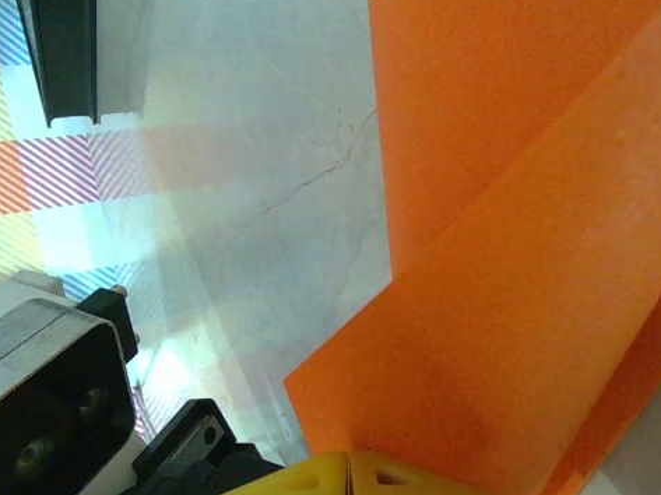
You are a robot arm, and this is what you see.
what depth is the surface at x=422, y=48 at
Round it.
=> By my estimate, the surface at x=422, y=48 is 4 inches from the camera.
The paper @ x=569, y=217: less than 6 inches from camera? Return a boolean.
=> True
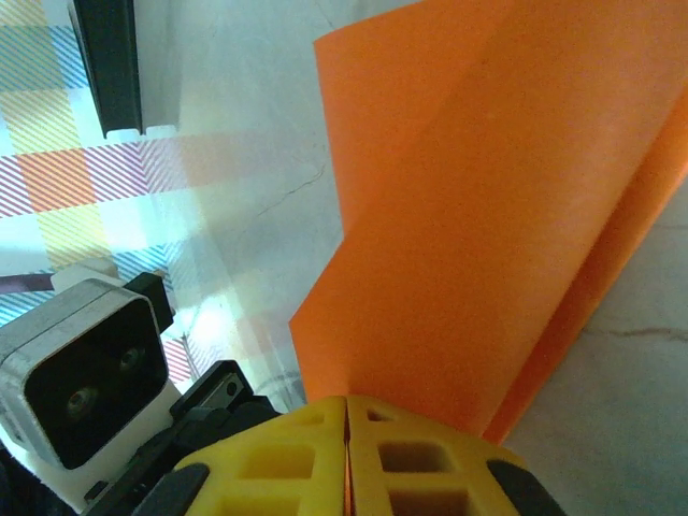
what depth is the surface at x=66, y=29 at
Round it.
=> By my estimate, the surface at x=66, y=29 is 24 inches from the camera.
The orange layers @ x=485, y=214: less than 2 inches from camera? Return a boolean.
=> False
